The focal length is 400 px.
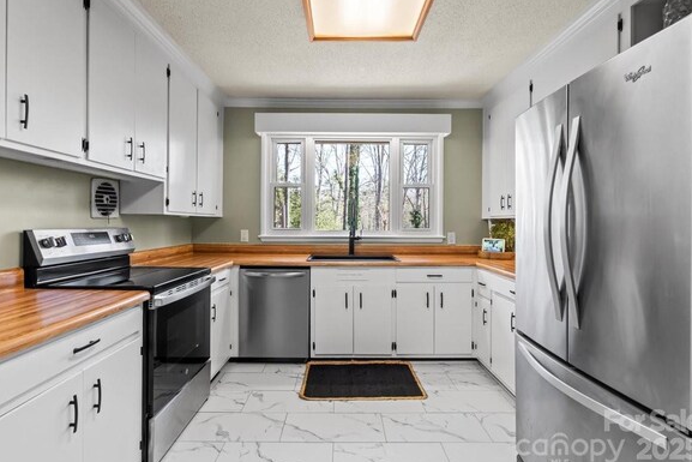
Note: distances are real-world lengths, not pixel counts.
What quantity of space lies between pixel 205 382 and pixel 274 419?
55 cm

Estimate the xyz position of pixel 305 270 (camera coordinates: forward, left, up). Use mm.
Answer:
(3376, 344, -331)

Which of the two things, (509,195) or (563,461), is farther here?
(509,195)

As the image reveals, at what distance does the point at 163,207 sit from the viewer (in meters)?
2.70

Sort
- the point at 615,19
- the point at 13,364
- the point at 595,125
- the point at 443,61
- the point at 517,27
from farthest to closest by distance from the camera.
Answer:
1. the point at 443,61
2. the point at 517,27
3. the point at 615,19
4. the point at 595,125
5. the point at 13,364

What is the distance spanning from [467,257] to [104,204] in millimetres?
3010

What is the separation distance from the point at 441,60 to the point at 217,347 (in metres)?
2.69

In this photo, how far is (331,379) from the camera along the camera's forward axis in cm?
304

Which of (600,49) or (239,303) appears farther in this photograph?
(239,303)

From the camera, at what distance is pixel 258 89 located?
3608 mm

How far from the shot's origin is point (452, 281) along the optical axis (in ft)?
11.2

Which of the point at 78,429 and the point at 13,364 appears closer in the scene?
the point at 13,364

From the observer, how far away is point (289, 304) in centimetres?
337

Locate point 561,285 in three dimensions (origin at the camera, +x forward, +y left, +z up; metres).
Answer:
(1.52, -0.81, -0.20)

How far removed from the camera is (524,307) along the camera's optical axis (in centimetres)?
188

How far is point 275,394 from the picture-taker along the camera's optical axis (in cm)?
279

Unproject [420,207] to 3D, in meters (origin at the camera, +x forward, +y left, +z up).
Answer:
(4.10, -0.76, 0.25)

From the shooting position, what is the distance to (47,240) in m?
1.97

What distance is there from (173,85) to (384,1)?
61.0 inches

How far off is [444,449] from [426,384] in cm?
84

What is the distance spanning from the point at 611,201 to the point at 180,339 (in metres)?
2.11

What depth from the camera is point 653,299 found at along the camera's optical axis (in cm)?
114

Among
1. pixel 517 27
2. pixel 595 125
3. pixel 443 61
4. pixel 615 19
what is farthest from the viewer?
pixel 443 61
